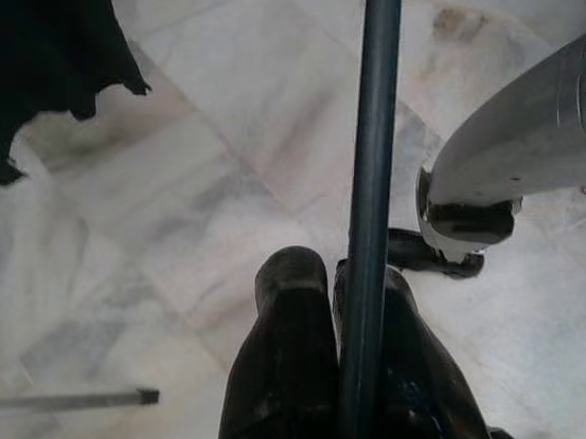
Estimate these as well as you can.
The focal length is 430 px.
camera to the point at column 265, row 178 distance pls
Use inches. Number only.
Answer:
32.3
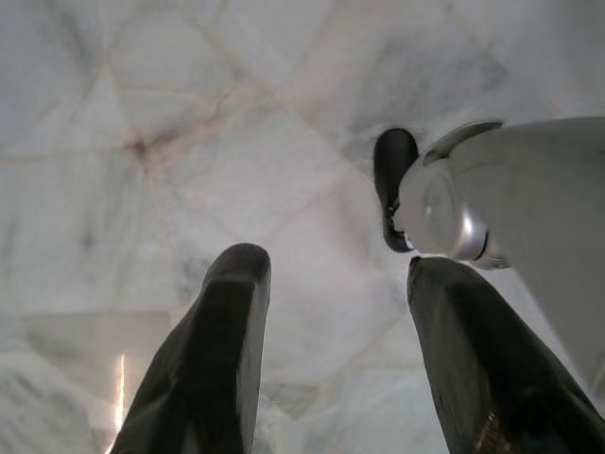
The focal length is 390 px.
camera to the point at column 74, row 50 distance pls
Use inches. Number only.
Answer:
24.8
